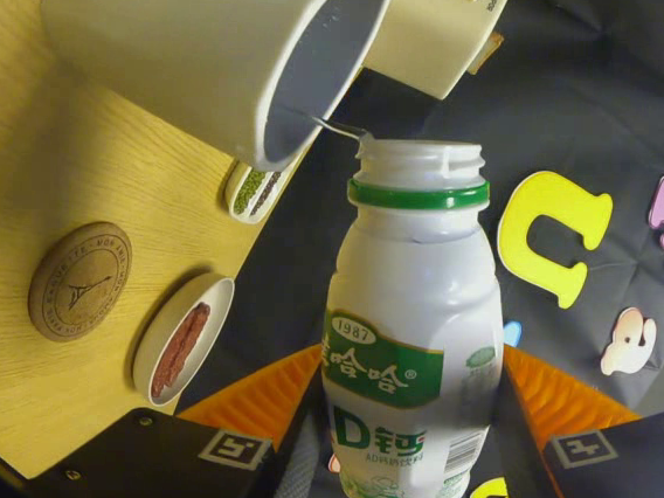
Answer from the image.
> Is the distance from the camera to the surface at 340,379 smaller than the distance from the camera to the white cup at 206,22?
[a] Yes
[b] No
b
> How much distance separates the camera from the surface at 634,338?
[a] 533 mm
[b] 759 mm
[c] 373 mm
b
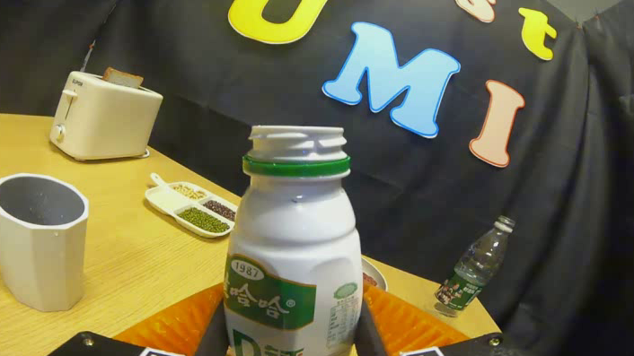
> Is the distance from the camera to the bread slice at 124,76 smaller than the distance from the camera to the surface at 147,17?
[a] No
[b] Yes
b
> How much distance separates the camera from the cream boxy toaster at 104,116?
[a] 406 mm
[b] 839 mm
a
